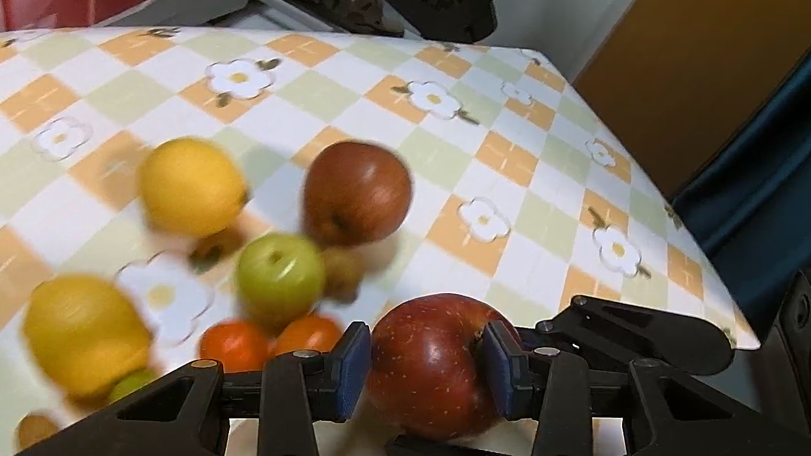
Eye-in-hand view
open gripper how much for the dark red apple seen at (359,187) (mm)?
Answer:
63 millimetres
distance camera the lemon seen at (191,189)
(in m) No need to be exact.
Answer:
0.22 metres
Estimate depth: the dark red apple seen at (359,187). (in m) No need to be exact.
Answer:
0.25 metres
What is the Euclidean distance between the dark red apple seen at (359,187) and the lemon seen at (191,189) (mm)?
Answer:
92 millimetres
